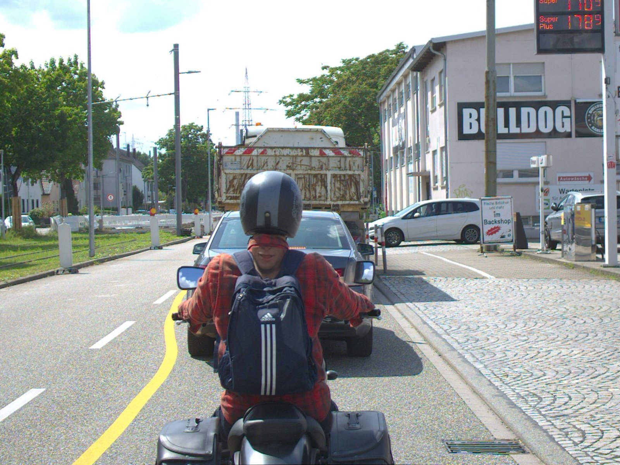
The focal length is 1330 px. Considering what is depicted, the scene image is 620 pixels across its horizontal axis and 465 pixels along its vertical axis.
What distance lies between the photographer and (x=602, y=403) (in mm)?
9939

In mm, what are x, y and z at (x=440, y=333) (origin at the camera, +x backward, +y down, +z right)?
(-15739, 1184, 1548)

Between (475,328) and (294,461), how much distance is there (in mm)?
11460

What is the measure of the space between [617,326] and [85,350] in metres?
6.09

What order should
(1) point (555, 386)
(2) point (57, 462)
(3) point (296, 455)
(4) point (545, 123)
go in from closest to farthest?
(3) point (296, 455) < (2) point (57, 462) < (1) point (555, 386) < (4) point (545, 123)

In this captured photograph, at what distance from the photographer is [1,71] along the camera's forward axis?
5766cm

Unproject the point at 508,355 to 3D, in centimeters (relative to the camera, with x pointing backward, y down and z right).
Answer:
(-1338, 123, 200)

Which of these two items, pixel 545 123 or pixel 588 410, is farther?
pixel 545 123

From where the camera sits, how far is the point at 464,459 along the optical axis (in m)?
8.22

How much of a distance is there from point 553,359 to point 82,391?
454 centimetres

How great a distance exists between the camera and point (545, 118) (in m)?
49.5

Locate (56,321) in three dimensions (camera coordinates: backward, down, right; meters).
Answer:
(-17.59, 1.17, -3.36)

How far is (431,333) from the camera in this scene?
15.9 meters

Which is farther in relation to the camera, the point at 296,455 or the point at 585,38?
the point at 585,38

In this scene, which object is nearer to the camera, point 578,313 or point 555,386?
point 555,386

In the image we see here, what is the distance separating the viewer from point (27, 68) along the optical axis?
59.6 meters

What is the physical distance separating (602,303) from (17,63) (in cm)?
4479

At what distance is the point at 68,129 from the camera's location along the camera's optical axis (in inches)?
2958

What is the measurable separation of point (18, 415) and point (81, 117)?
6623 cm

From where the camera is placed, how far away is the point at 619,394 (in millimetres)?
10327

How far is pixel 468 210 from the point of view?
46.6 metres

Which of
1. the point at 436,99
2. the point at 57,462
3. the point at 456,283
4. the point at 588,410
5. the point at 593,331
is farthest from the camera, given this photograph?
the point at 436,99

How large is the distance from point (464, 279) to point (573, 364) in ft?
41.6
